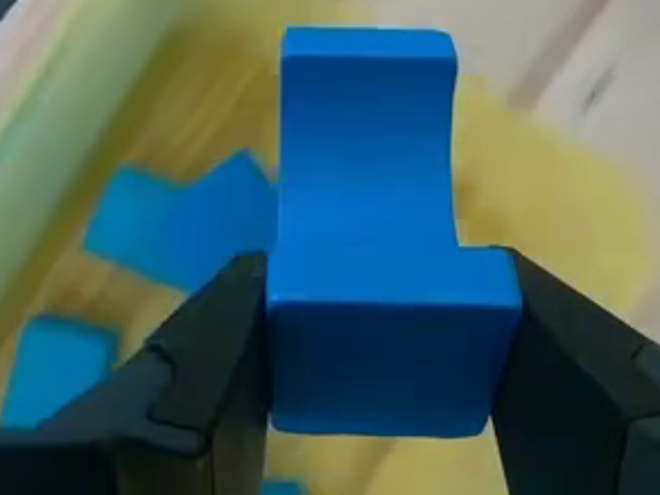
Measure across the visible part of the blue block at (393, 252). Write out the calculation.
Actual span ≈ 5.3 cm
Edge pixels: (393, 30), (393, 435)
Span in pixels = 435 - 30 = 405 px
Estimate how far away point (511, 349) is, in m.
0.086
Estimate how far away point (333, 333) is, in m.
0.085
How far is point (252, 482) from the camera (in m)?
0.084
